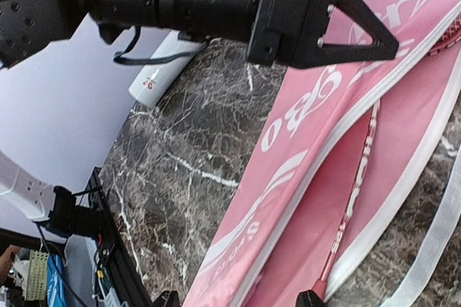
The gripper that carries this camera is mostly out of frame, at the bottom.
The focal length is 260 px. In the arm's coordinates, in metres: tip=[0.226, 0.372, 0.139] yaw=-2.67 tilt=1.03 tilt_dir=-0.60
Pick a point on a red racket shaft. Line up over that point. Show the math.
Red racket shaft: pixel (355, 193)
Going straight down, the gripper lands at: (339, 285)
Error right in the image ≈ 0.025 m
Error up in the image ≈ 0.070 m
Image right, in the arm's axes = (cos(yaw), sin(yaw)) = (cos(-2.67), sin(-2.67)) = (-0.891, -0.454)
Image up, in the arm's axes = (-sin(yaw), cos(yaw)) = (0.454, -0.891)
Move = error right × image right + error up × image up = 0.025 × (-0.891, -0.454) + 0.070 × (0.454, -0.891) = (0.010, -0.074) m
Target = tip + move = (0.226, 0.372) + (0.010, -0.074) = (0.236, 0.298) m
Distance to move = √(0.010² + (-0.074)²) = 0.075 m
Lined up before moving (within 0.02 m)? 0.075 ≥ 0.02, so no
